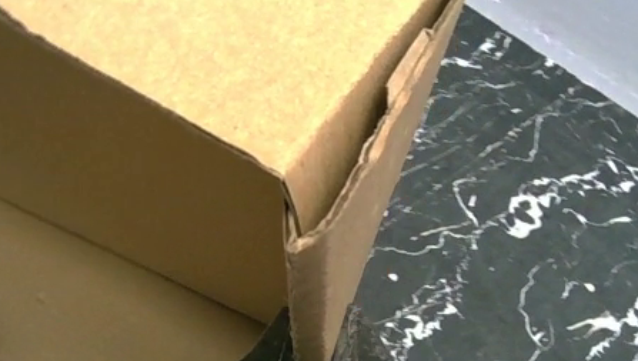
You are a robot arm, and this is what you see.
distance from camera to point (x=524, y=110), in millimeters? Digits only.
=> 481
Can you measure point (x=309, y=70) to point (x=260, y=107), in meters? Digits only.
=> 0.010
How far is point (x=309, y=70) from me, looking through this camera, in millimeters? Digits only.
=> 95
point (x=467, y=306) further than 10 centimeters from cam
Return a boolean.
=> true
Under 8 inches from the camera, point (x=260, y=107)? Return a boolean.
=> true
